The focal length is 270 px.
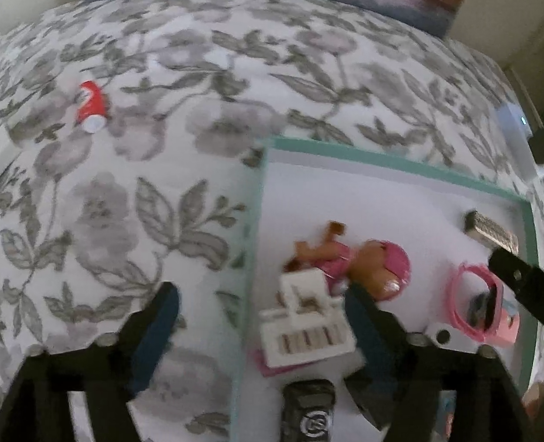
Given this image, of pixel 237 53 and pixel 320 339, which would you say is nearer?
pixel 320 339

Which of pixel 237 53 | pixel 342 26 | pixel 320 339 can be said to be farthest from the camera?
pixel 342 26

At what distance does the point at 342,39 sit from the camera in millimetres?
251

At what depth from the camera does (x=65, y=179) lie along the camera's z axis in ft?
0.570

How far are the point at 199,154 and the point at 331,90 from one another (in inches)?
5.32

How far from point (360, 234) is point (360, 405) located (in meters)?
0.123

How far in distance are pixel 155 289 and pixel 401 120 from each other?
0.843 ft

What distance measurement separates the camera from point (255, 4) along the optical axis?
25.8 centimetres

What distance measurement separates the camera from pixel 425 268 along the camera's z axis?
186 mm

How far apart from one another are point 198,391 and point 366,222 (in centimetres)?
16.8

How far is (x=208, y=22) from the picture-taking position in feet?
0.782

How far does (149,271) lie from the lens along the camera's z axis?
0.166m

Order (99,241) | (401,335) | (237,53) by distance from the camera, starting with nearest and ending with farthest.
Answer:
(401,335)
(99,241)
(237,53)

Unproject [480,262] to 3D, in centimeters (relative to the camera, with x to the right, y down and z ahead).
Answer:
(19.8, 3.9, 19.5)

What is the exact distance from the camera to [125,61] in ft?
0.694

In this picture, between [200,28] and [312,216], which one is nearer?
[312,216]

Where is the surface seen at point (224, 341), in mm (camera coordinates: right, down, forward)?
(-30, 78, 160)

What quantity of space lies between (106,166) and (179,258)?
9.8 centimetres

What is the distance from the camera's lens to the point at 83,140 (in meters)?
0.185

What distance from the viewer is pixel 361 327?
0.300 feet

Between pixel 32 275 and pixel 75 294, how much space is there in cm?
5.0

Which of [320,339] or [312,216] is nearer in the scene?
[320,339]

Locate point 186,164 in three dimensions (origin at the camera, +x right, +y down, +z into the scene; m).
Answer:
(-0.064, -0.042, 0.189)
